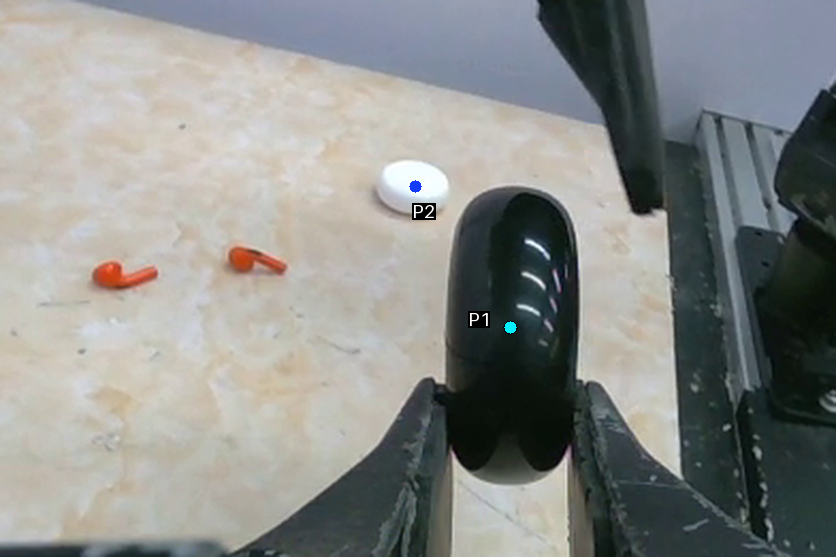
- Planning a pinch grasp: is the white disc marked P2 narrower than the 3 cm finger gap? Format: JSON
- {"estimate": false}
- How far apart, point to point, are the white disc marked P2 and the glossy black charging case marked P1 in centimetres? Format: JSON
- {"estimate_cm": 44.6}
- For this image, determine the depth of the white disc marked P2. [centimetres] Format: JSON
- {"estimate_cm": 55.5}
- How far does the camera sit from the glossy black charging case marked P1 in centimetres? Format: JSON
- {"estimate_cm": 12.1}
